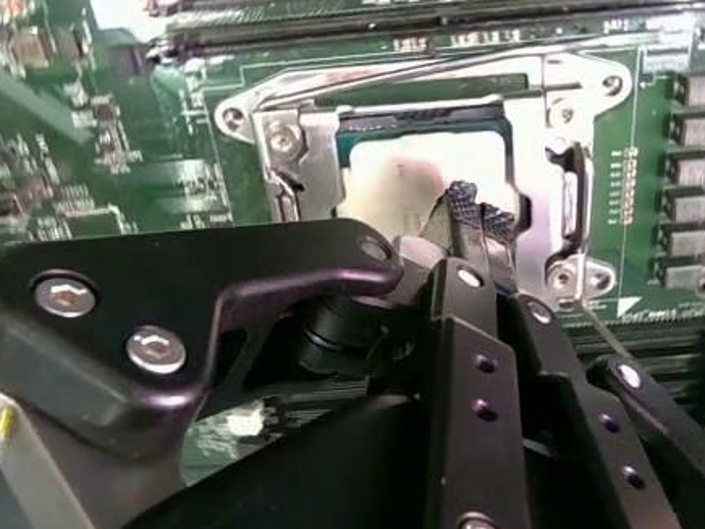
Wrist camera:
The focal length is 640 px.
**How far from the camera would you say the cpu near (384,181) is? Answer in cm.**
16.2 centimeters

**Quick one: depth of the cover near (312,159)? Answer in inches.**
6.4 inches

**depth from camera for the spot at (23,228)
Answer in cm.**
18.6 centimeters

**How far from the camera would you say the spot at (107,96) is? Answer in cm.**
16.5 centimeters

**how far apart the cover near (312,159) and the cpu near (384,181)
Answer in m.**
0.018 meters

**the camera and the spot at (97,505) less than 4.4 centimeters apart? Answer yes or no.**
no

